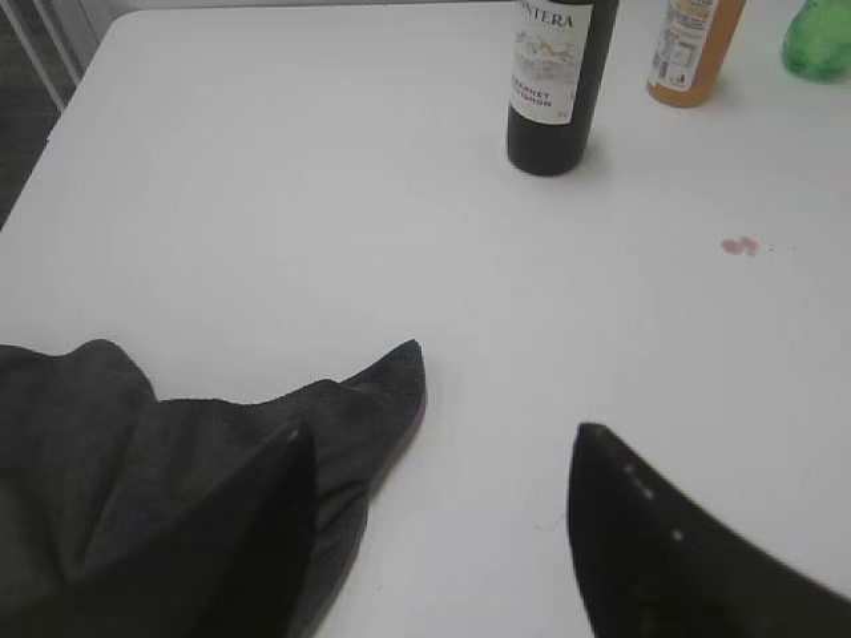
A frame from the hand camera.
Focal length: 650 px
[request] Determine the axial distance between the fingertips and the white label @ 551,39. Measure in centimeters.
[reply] 29.7 cm.
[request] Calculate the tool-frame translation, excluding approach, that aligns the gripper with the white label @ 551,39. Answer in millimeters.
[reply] Right by 65 mm, up by 81 mm.
